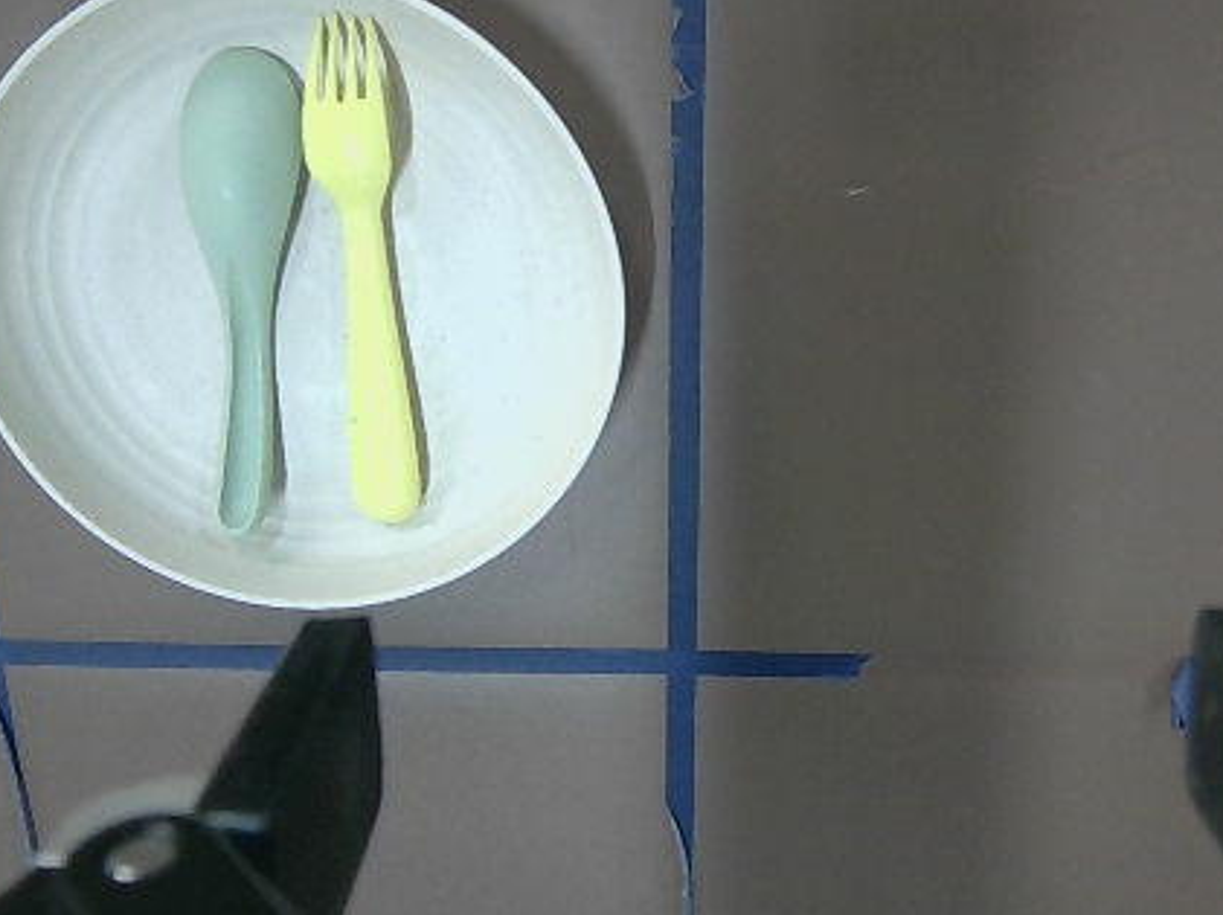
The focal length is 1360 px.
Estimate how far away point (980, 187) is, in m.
0.405
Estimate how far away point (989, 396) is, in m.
0.426
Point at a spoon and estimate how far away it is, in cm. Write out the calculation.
Position in the image: (245, 262)
Edge pixels: (244, 47), (244, 533)
Size in pixels = 533 - 47 = 486 px
True size ≈ 15.0 cm
Depth = focal length · true size / size in pixels = 1360 · 15.0 / 486 = 42.0 cm
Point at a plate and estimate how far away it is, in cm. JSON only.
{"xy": [501, 291], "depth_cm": 41.8}
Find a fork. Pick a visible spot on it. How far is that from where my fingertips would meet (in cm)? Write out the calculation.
Where the fingertips would meet: at (780, 645), depth ≈ 15.9 cm
Fork: at (376, 320), depth ≈ 41.0 cm
Ahead = object depth - fingertip depth = 41.0 - 15.9 = 25.1 cm
Right of the fingertips ≈ -10.4 cm
Down from the fingertips ≈ -3.7 cm
Distance = √(ahead² + right² + down²) = √(25.1² + (-10.4)² + (-3.7)²) = 27.4 cm
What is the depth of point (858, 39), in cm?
39.4
